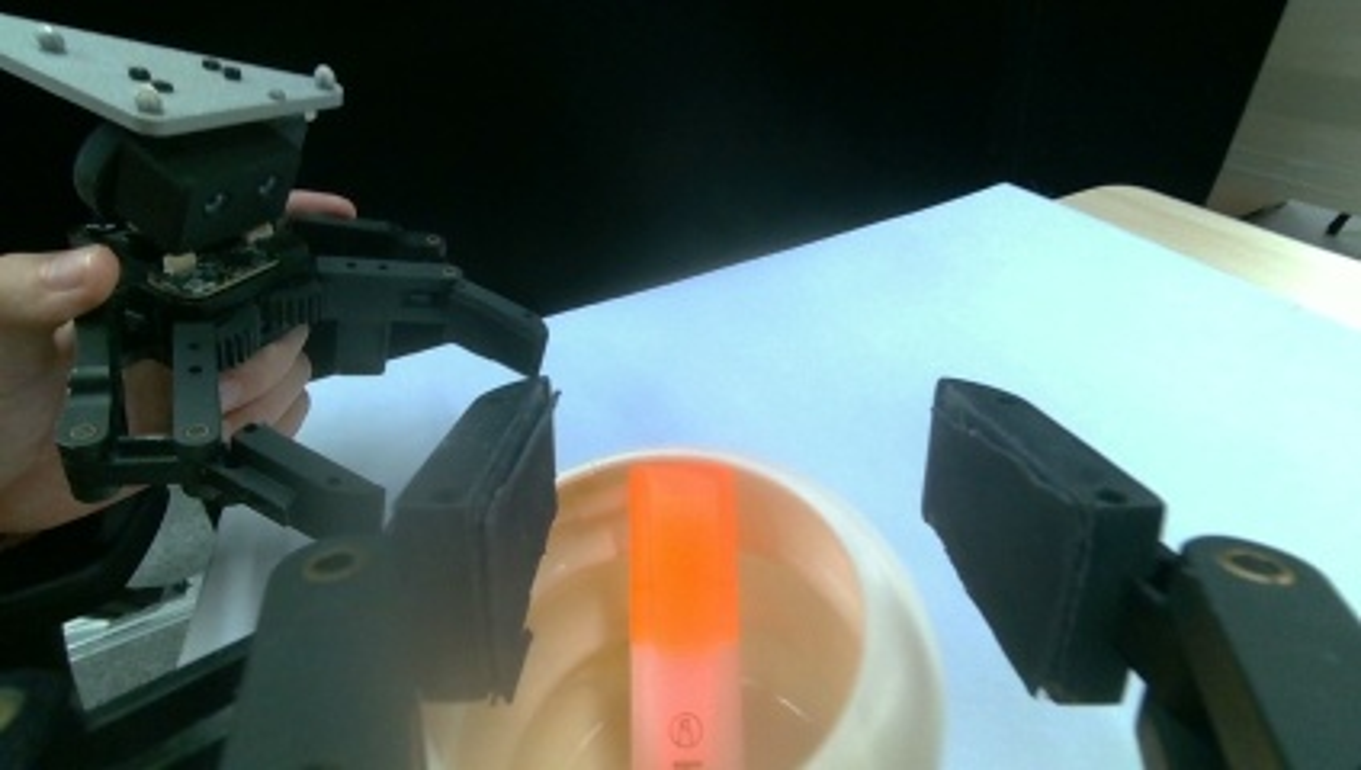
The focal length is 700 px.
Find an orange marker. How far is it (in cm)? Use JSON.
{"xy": [682, 617], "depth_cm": 14.5}
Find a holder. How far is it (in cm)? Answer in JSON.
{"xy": [868, 640], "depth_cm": 11.1}
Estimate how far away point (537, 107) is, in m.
0.712
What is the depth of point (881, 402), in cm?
31.2
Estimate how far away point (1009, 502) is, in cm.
8.3
